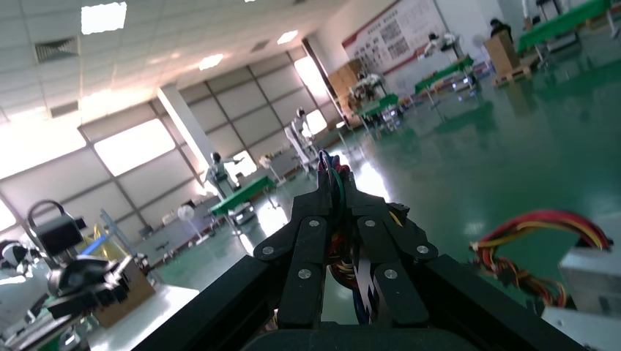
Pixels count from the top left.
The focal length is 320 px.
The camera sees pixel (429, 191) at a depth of 3.46m.
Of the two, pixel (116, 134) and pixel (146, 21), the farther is pixel (116, 134).
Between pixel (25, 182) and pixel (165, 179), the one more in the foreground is pixel (25, 182).
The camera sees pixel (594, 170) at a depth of 2.32m.
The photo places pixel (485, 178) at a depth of 3.07m.
